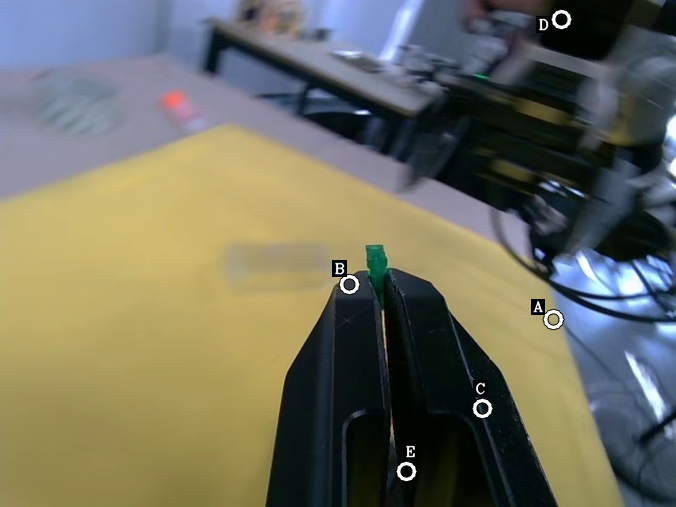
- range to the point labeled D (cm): 19
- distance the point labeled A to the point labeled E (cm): 47
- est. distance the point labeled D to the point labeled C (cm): 20
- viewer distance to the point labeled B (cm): 9
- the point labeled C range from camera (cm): 6
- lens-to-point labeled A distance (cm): 47
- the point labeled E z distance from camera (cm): 6
